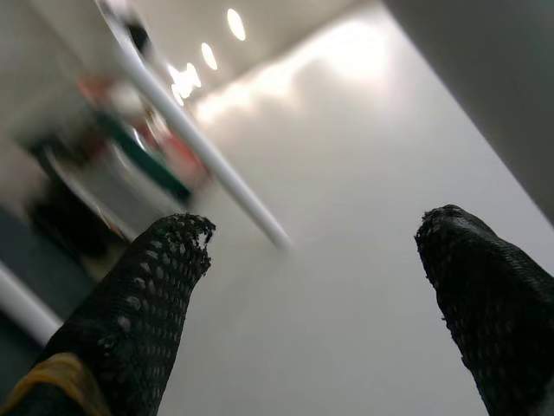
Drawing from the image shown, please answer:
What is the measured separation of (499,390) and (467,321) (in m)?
0.014

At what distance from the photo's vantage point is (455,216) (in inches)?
3.57

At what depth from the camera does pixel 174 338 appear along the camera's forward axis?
7.6 cm

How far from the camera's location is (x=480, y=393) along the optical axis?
0.243ft

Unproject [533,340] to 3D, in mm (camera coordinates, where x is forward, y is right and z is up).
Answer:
(61, 44, -24)

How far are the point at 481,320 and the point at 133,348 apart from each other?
0.223 ft

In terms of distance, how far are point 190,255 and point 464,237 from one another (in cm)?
6.5

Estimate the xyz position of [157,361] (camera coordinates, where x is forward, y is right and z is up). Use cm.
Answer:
(6.8, -2.3, -3.0)

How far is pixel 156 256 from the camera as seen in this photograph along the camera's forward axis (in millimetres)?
75

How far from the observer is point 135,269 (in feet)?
0.232

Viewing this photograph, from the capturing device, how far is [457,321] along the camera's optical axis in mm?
80

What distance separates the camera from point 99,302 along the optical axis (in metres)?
0.064

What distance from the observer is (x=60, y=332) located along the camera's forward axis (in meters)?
0.062

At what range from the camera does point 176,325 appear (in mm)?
78

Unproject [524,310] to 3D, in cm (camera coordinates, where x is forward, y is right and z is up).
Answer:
(6.3, 4.4, -1.9)
